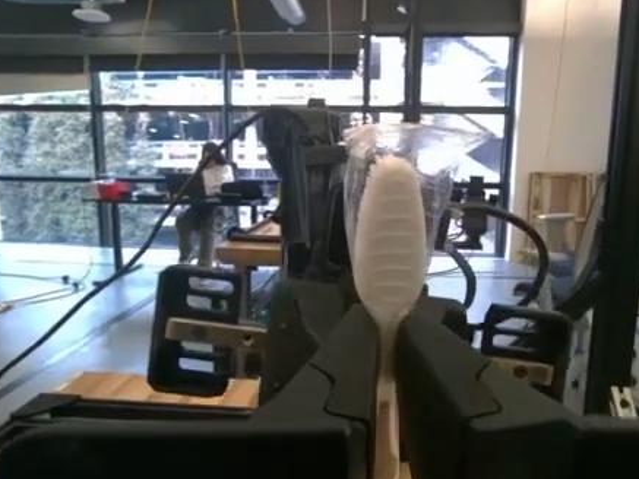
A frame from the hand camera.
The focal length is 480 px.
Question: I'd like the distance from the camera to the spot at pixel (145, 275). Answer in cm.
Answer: about 448.8 centimeters

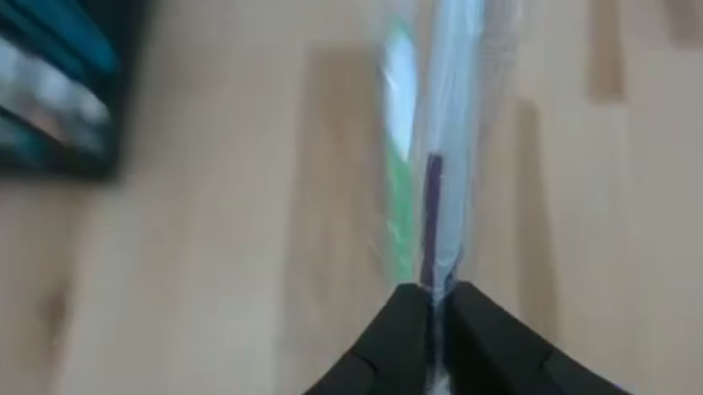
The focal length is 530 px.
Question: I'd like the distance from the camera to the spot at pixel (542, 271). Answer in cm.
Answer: about 18.9 centimeters

